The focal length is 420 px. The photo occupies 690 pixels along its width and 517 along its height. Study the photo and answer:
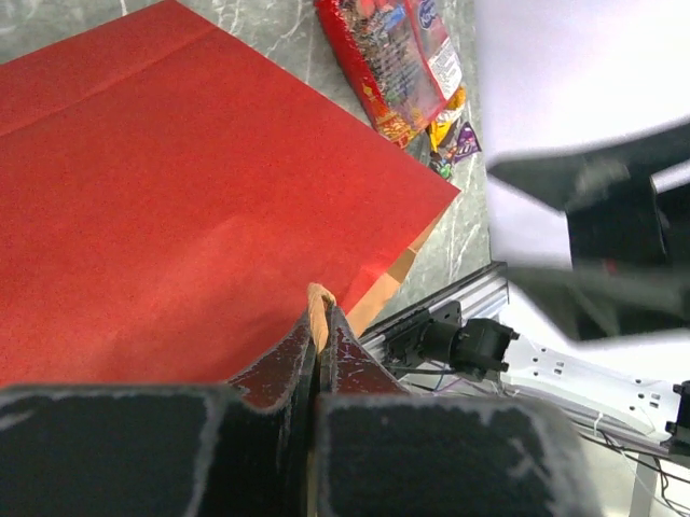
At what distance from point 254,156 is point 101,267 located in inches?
3.83

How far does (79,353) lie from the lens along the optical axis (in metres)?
0.165

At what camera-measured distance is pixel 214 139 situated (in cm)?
23.7

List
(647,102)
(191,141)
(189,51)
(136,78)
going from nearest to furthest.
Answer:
(191,141), (136,78), (189,51), (647,102)

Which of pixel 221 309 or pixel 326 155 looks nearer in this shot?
pixel 221 309

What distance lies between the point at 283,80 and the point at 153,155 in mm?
105

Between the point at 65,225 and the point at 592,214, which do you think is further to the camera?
the point at 592,214

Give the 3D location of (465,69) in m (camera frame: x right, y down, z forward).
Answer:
(0.212, -0.335, 0.732)

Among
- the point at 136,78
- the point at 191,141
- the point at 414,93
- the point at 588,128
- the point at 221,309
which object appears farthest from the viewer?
the point at 588,128

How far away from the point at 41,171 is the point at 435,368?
2.096 ft

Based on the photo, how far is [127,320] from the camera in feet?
0.572

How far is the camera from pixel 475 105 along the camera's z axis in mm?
771

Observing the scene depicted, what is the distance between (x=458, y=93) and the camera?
632 millimetres

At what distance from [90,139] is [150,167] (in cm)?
4.0

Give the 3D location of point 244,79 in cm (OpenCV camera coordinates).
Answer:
(-6.5, -11.9, 27.3)

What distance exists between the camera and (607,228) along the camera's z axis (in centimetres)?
24.3

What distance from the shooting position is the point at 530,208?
0.806 metres

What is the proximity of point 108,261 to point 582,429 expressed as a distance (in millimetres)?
898

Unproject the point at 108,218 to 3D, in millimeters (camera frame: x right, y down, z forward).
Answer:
(-112, -21, 200)

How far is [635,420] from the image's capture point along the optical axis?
48.4 centimetres

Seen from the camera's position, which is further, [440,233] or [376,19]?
[440,233]

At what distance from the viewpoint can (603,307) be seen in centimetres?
21.0

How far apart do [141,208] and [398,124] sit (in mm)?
418
